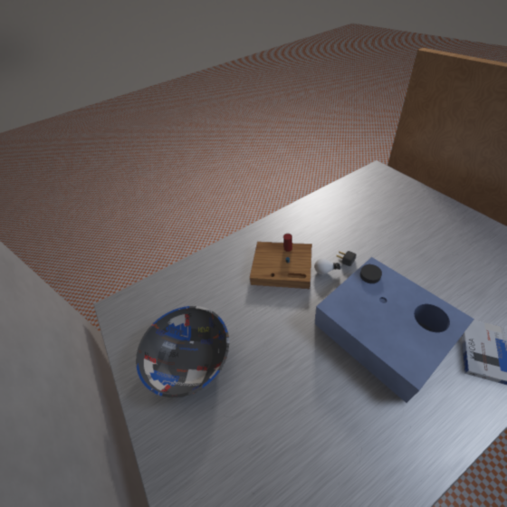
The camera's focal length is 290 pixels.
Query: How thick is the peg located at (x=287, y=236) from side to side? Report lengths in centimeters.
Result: 2.1
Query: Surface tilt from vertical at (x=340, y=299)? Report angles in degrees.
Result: 90
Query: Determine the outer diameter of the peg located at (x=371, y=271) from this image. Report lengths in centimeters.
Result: 3.8
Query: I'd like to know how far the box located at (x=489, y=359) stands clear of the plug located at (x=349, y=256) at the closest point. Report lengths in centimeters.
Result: 22.3
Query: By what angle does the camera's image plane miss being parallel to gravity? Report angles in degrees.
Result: 48
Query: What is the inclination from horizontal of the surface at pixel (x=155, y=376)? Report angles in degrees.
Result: 51
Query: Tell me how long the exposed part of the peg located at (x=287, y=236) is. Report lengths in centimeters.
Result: 4.0
